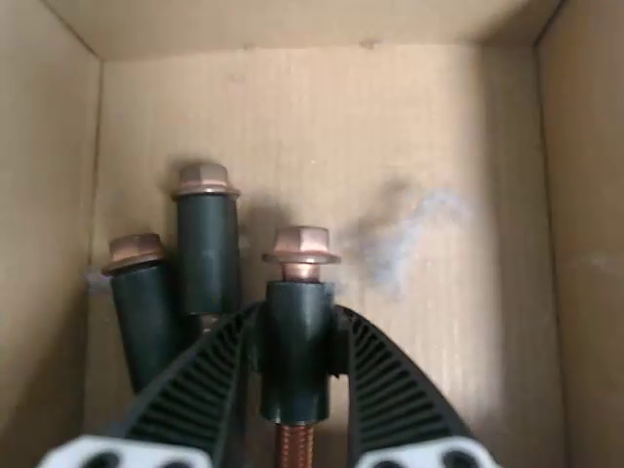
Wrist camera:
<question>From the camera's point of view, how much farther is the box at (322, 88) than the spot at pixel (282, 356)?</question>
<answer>~39 millimeters.</answer>
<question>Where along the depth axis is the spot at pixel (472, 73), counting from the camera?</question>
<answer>~150 millimeters.</answer>
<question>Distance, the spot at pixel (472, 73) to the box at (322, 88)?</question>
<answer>~51 millimeters.</answer>
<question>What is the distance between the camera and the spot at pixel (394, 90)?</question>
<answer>~150 millimeters.</answer>
